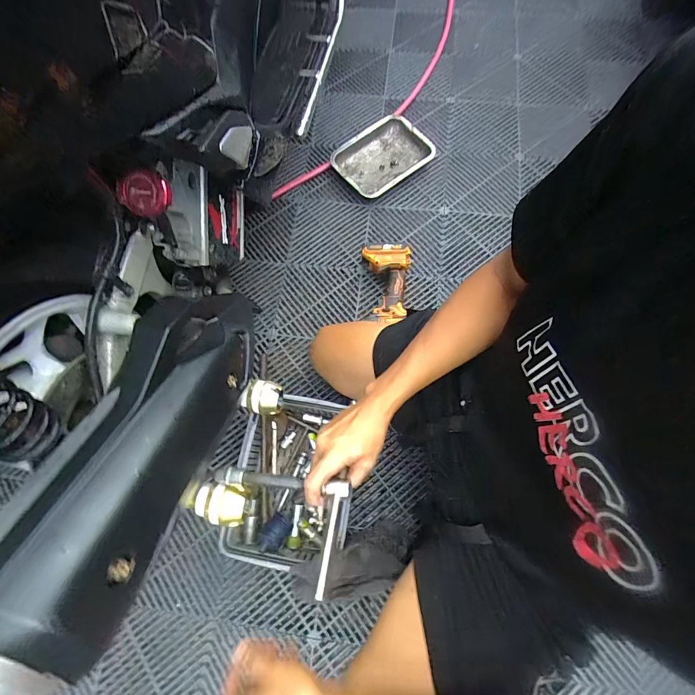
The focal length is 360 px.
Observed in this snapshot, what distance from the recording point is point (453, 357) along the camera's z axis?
45.0 cm

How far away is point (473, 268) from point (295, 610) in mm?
853

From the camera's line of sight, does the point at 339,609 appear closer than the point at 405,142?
Yes

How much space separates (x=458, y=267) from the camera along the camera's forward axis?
90.7 cm

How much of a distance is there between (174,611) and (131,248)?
694 mm

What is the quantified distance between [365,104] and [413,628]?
4.140 ft

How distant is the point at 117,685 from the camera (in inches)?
26.56

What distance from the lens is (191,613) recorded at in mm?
708

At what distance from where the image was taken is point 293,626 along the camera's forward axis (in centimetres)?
68.6

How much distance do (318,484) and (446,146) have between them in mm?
1010

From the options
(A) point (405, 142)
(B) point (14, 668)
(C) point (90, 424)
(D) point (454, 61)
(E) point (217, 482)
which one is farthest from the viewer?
(D) point (454, 61)

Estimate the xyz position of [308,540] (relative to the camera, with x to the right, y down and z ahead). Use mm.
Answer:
(-78, 388, 721)

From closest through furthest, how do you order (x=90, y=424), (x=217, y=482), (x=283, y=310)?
(x=90, y=424)
(x=217, y=482)
(x=283, y=310)

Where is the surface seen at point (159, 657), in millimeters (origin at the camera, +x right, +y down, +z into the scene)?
(-360, 595, 687)

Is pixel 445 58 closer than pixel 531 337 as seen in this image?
No

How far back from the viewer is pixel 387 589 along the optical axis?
685mm

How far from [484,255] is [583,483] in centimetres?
77.4

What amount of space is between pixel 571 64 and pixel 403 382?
48.40 inches

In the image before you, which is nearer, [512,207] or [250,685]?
[250,685]

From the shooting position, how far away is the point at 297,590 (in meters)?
0.71

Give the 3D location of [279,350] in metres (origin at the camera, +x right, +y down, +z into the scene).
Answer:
(-0.164, 0.007, 0.864)

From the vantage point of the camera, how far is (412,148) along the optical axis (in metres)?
1.02

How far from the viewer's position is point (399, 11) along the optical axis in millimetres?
1237
